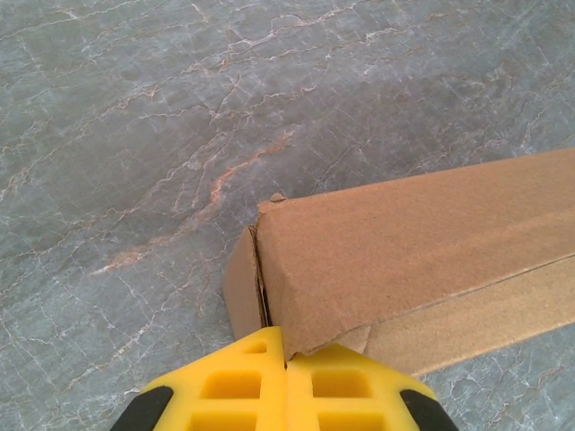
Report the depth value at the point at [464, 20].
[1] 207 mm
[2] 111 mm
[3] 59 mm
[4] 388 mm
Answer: 4
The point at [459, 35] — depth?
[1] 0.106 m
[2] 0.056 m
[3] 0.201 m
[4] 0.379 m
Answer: 4
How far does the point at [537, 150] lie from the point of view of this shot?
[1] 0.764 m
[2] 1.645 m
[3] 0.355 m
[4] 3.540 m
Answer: 3
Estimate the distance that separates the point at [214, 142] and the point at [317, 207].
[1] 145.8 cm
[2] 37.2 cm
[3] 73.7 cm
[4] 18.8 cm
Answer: 4
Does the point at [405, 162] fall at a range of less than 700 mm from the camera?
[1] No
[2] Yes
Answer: 2
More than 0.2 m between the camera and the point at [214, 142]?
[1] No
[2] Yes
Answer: 2
